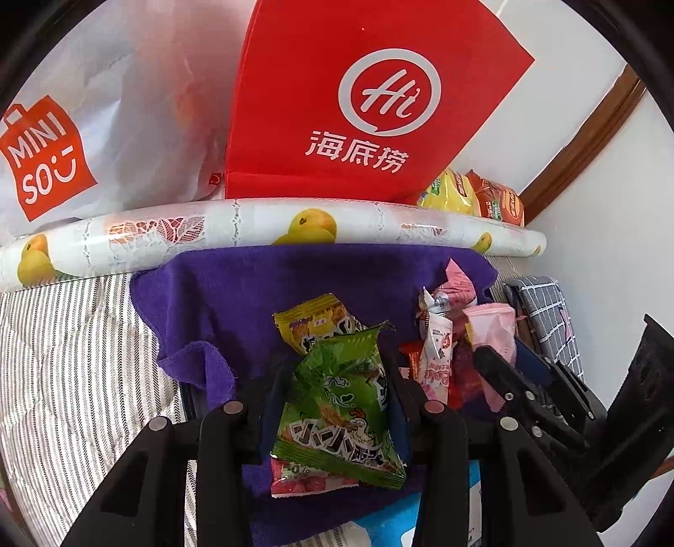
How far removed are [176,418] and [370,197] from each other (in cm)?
27.4

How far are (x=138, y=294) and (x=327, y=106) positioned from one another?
20.7 cm

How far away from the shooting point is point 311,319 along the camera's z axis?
17.0 cm

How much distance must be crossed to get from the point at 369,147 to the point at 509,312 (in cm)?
17.7

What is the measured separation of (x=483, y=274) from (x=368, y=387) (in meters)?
0.257

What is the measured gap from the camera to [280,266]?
204mm

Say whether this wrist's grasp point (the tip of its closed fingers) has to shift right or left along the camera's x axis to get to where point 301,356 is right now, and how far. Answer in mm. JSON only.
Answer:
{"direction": "left", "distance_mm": 24}

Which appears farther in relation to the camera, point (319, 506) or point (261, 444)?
point (319, 506)

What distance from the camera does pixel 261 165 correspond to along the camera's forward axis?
19.9cm

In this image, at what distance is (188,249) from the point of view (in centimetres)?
16.5

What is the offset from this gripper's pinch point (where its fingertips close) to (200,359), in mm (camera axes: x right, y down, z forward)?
(-83, 8, 15)

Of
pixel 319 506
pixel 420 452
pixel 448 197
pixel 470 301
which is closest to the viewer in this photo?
pixel 420 452

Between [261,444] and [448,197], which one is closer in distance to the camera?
[261,444]

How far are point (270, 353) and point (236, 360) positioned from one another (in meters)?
0.027

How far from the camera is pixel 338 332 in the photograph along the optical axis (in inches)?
6.24

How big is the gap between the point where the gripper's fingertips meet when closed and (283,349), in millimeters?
74

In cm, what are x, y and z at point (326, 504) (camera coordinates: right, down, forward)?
(-0.4, 14.6, 13.4)

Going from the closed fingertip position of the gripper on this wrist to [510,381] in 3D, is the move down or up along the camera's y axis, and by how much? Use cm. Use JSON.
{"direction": "down", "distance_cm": 1.9}

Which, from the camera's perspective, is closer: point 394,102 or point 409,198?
point 394,102

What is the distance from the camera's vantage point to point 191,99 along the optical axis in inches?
5.49

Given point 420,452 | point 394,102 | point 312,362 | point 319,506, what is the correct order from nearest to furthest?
point 420,452 < point 312,362 < point 319,506 < point 394,102

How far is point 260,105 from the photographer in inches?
5.64

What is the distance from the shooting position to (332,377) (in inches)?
4.15

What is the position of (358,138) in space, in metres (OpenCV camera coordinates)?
(0.022, -0.130, 0.190)

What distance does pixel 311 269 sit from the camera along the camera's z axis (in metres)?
0.217

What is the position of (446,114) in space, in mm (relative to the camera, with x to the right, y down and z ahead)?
(100, -157, 172)

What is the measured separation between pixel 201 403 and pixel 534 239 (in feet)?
1.886
